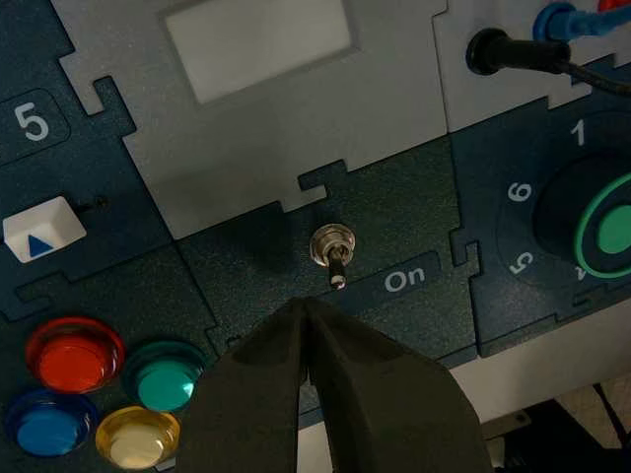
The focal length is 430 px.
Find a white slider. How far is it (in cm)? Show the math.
Location: (43, 230)
Endpoints: (32, 207), (52, 253)
Apparent span = sqrt((52 - 32)**2 + (253 - 207)**2) = 50 px
Real span ~ 1.5 cm
Distance = focal length * real span / apparent span = 430 * 1.5 / 50 = 12.9 cm
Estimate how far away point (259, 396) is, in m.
0.08
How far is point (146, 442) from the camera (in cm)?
16.8
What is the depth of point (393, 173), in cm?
14.7
